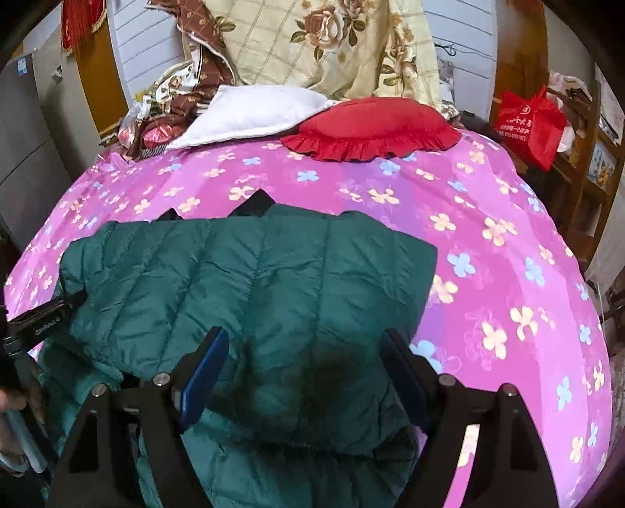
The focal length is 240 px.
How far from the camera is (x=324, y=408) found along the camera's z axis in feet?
0.374

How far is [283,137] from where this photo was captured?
18.48 inches

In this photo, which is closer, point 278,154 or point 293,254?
point 293,254

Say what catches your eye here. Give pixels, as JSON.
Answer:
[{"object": "bed cover", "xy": [508, 274]}, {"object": "red bag", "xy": [531, 121]}]

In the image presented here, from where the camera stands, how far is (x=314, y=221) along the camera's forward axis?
0.193m

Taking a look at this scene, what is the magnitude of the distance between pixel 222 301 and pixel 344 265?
0.088 metres

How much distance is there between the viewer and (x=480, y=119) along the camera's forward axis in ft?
2.201

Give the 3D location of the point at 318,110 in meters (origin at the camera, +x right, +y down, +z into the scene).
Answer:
(0.036, -0.325, 0.420)

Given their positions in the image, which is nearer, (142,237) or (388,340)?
(388,340)

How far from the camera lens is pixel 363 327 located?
13.8cm

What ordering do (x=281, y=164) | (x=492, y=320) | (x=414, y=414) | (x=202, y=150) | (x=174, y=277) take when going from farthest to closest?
(x=202, y=150) > (x=281, y=164) > (x=492, y=320) > (x=174, y=277) > (x=414, y=414)

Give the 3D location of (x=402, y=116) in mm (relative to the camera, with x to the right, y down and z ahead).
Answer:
(218, -326, 412)

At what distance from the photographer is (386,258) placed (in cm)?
16.9

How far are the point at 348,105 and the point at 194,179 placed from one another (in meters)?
0.359

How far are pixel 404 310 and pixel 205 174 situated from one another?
43.6cm

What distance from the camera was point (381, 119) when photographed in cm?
40.1

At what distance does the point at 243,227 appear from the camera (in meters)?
0.195

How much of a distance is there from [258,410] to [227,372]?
0.030 meters
